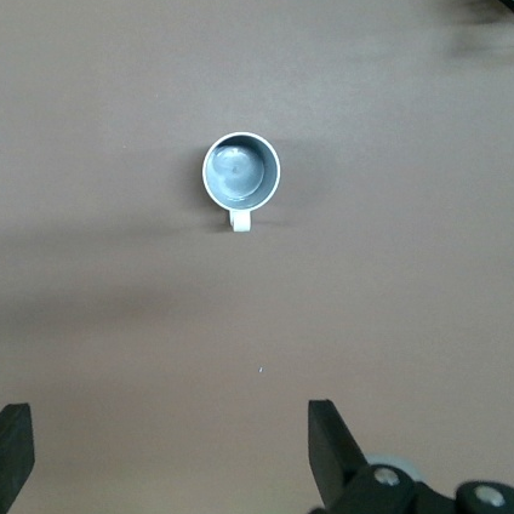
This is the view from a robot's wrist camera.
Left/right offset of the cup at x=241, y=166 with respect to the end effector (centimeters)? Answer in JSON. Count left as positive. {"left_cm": -6.3}
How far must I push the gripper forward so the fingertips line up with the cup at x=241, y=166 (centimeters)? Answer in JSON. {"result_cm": 42.9}
